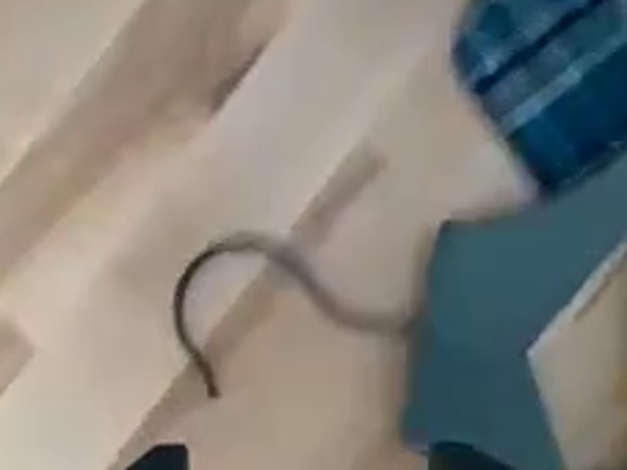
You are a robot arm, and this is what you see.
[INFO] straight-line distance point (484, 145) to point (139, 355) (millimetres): 133
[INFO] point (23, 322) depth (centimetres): 29.5
